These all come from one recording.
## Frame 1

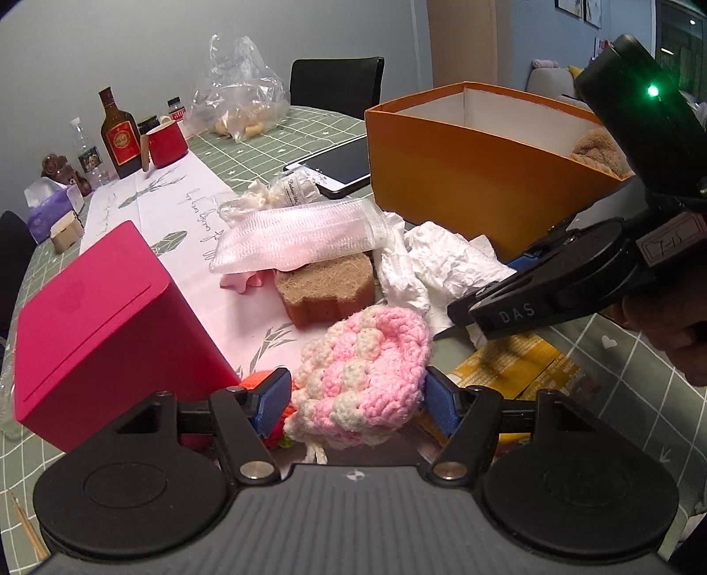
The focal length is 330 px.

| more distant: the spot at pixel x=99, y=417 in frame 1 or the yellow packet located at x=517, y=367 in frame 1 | The yellow packet located at x=517, y=367 in frame 1 |
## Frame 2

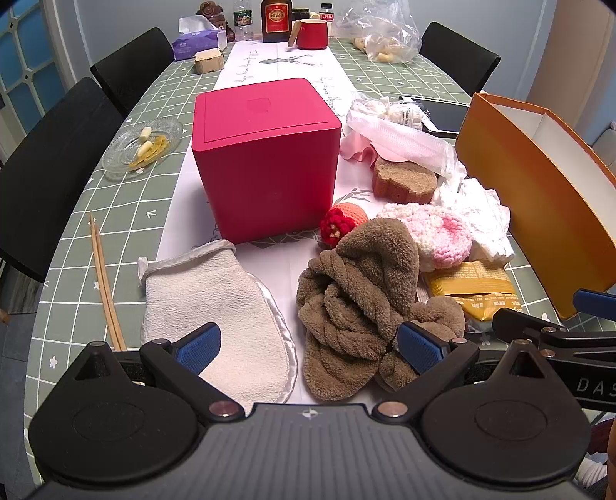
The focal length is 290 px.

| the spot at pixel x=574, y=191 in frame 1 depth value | 19.2 centimeters |
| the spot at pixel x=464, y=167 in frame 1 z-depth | 25.2 centimeters |
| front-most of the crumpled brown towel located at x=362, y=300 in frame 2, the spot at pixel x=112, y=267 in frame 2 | The crumpled brown towel located at x=362, y=300 in frame 2 |
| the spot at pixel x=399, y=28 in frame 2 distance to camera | 56.3 centimeters |
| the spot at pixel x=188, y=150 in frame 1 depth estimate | 68.7 centimeters |
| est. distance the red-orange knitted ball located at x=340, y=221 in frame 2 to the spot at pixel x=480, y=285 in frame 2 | 14.0 centimeters |
